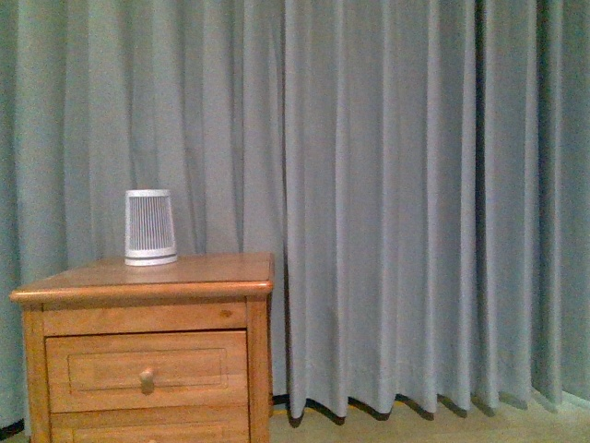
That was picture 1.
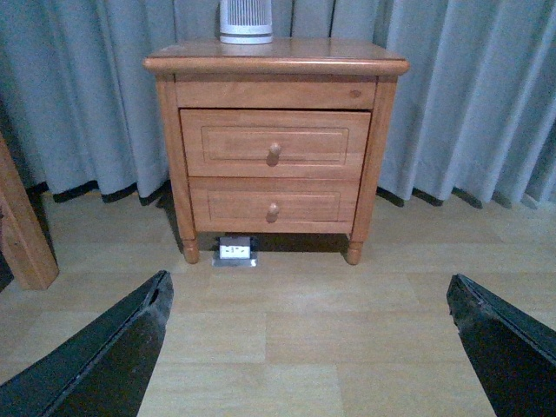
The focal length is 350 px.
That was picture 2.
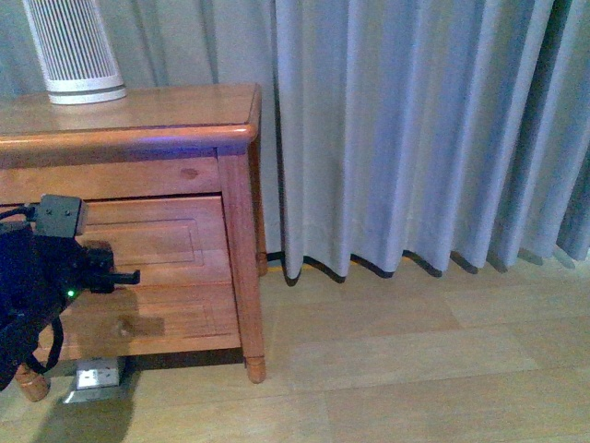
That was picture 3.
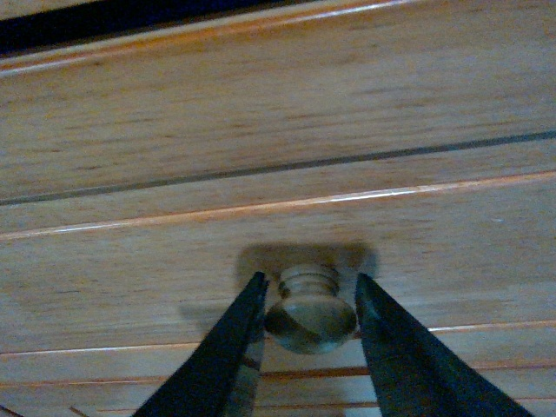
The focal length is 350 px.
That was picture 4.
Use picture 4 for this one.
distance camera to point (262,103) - 69 mm
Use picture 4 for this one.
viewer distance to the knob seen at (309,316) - 88 mm
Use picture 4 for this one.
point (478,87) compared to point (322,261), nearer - point (478,87)
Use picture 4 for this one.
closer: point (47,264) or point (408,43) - point (408,43)
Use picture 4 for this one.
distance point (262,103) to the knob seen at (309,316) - 53 mm
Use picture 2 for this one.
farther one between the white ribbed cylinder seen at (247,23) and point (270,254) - point (270,254)
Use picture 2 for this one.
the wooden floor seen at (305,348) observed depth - 685 mm
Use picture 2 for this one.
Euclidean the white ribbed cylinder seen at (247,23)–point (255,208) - 391 mm
